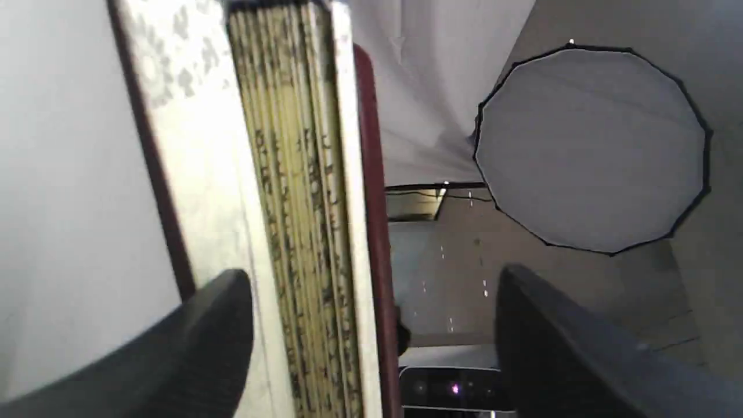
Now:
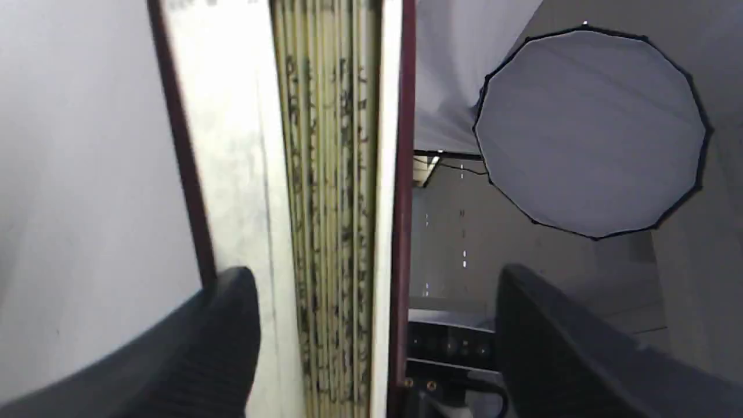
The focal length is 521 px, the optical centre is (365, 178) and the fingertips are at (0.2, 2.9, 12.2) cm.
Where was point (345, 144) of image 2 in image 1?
[317, 208]
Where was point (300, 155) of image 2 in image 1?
[276, 222]
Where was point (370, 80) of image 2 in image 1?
[333, 146]
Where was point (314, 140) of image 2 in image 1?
[287, 207]
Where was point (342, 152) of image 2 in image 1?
[315, 216]
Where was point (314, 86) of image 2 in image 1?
[282, 156]
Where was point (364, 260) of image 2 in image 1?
[347, 319]
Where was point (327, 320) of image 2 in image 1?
[318, 384]
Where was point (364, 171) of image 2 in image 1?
[337, 232]
